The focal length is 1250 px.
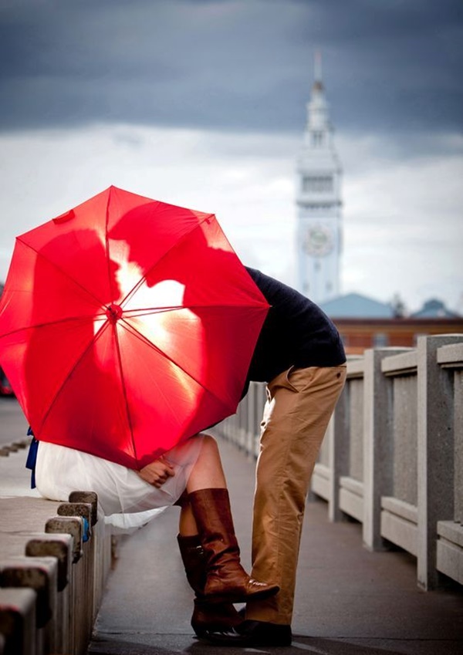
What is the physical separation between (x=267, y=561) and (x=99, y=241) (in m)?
1.55

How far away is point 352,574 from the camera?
7633mm

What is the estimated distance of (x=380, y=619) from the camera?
6184 millimetres

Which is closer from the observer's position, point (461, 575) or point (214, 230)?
point (214, 230)

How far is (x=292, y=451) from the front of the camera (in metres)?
5.49

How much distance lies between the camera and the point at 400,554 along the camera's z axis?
8.38m

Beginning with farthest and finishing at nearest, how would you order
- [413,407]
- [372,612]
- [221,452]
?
1. [221,452]
2. [413,407]
3. [372,612]

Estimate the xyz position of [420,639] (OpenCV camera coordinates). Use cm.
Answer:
(86, 141, 566)

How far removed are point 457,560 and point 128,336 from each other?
242 centimetres

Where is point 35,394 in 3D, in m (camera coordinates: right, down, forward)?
(-0.80, 0.27, 5.12)

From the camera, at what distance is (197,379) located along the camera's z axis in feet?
16.5

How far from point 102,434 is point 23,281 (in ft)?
2.48

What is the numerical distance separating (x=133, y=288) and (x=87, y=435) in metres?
0.62

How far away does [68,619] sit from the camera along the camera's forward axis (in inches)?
172

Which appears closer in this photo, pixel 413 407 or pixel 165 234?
pixel 165 234

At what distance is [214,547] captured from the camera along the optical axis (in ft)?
16.9

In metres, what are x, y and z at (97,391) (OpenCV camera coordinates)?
(-0.54, 0.26, 5.02)

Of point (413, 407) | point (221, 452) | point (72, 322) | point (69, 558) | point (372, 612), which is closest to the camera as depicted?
point (69, 558)

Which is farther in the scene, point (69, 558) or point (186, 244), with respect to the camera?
point (186, 244)

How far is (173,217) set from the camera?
5.23m

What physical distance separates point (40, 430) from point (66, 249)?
2.46 ft

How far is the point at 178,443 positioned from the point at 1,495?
3.46 ft

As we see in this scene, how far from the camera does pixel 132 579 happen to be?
7.46 metres
